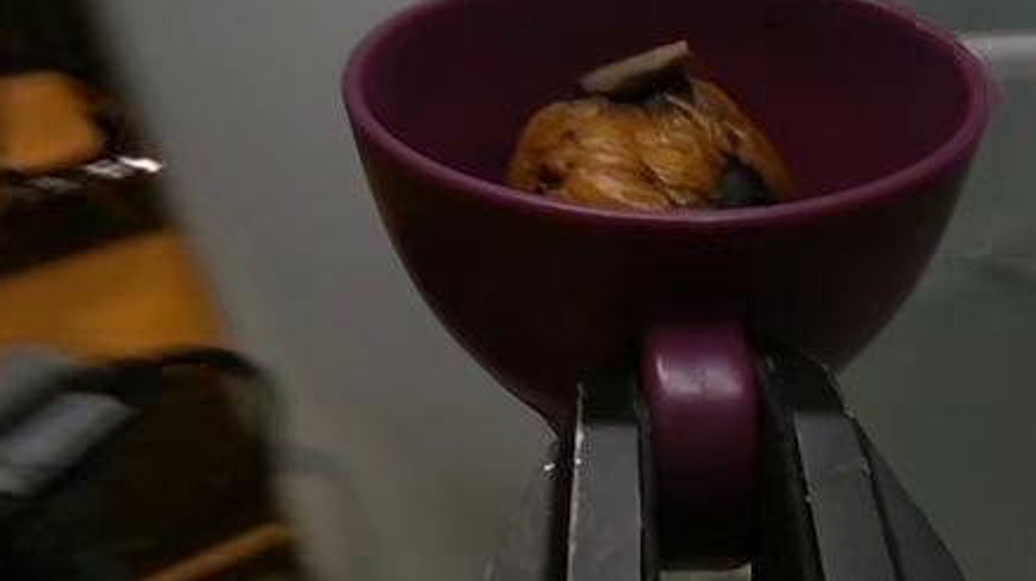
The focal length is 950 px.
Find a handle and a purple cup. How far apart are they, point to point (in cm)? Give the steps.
Handle: pixel (700, 391), depth ≈ 9.3 cm
Purple cup: pixel (549, 288), depth ≈ 11.1 cm
Gap in the image plane ≈ 1.8 cm
Depth gap = 11.1 - 9.3 = 1.8 cm
Straight-line distance = sqrt(gap in the image plane^2 + depth gap^2) = sqrt(1.8^2 + 1.8^2) = 2.5 cm
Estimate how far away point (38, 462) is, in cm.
18.0
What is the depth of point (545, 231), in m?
0.106
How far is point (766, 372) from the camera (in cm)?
9.4
